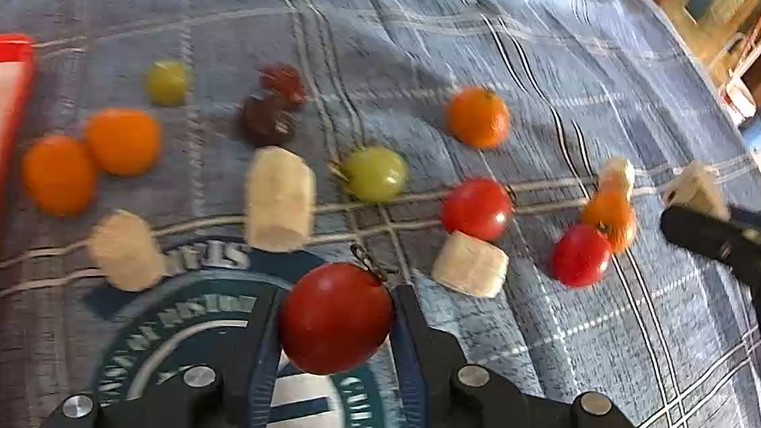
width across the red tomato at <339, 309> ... 32 millimeters
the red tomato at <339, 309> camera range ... 102 millimeters
